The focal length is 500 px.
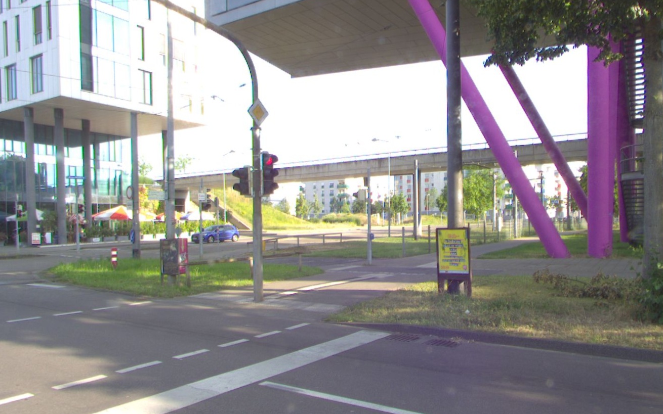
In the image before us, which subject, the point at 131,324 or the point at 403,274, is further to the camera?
the point at 403,274

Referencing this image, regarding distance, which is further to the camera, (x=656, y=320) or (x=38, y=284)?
(x=38, y=284)

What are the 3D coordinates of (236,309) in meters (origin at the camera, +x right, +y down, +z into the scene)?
(-1.81, 1.90, 9.59)

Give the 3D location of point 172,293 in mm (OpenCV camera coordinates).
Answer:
(-3558, 1891, 11427)

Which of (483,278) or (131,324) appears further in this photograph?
(483,278)

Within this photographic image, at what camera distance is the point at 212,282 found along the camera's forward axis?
13.5 metres

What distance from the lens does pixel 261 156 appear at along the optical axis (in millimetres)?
10230

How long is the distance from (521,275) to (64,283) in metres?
12.2

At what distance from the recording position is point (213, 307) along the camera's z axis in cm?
979

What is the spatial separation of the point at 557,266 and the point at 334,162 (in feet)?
117

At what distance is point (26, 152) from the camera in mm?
47508

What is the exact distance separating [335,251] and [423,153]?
2024cm

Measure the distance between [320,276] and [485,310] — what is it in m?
7.23

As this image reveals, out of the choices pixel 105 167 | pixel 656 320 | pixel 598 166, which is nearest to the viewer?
pixel 656 320

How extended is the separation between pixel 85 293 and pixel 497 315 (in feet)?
30.3

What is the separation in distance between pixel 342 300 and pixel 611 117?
1530 centimetres

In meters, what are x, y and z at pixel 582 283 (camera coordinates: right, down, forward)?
(5.91, 1.72, 11.23)

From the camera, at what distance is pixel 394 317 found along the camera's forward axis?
27.1ft

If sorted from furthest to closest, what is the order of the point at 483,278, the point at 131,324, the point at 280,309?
the point at 483,278, the point at 280,309, the point at 131,324

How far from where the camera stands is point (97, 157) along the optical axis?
52625mm

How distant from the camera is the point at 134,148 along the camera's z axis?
2302 cm

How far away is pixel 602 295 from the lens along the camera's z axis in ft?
29.6

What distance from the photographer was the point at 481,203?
58505 millimetres
